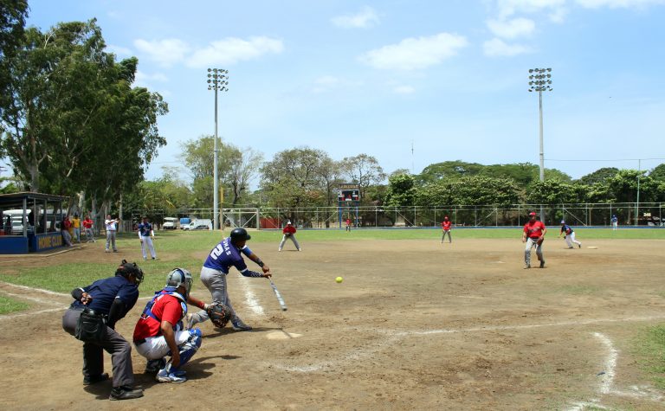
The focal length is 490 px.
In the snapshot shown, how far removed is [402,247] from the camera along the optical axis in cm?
2953

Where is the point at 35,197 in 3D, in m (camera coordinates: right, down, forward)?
(-14.80, -0.39, 24.56)

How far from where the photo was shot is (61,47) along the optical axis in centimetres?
3491

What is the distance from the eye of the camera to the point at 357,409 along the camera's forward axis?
4.91 metres

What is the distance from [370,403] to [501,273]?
12.1 meters

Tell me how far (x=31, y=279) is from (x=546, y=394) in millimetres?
14963

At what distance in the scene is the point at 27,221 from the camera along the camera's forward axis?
83.7 feet

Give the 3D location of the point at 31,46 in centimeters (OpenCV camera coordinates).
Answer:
(-2104, -1114, 3450)

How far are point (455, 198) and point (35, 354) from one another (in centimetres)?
6526

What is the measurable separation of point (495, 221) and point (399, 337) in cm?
6238

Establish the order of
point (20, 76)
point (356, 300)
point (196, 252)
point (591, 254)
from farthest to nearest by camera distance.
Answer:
point (20, 76) > point (196, 252) > point (591, 254) > point (356, 300)

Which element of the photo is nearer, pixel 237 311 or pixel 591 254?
pixel 237 311

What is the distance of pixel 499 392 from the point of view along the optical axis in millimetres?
5348

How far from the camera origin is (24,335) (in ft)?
26.7

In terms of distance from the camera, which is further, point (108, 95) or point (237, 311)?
point (108, 95)

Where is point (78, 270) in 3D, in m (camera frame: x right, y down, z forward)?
(-9.02, 2.31, 17.52)

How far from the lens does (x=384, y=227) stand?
67.9 metres

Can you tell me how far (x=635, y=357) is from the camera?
6.56 meters

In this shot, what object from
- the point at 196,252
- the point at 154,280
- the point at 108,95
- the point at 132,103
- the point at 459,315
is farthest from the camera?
the point at 132,103

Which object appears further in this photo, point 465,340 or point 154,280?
point 154,280

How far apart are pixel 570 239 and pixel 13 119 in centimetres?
3582

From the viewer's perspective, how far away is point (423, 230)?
59.0 meters

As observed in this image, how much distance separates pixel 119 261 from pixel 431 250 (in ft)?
50.8
